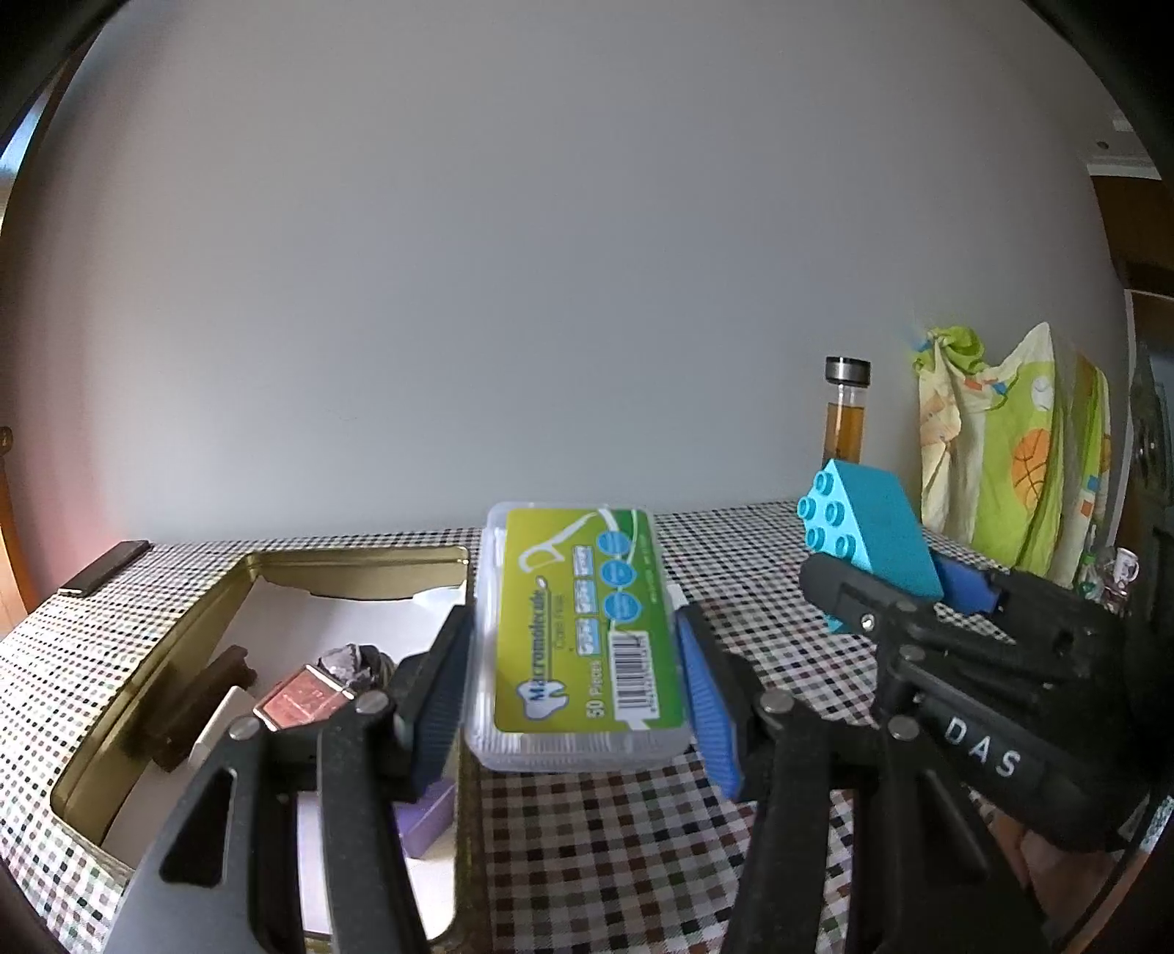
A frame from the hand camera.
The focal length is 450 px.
the green label_width:
4.2 cm
more distant: the gold tray or the green label:
the gold tray
est. distance the green label at 585,634 to the gold tray at 344,581:
28.7 cm
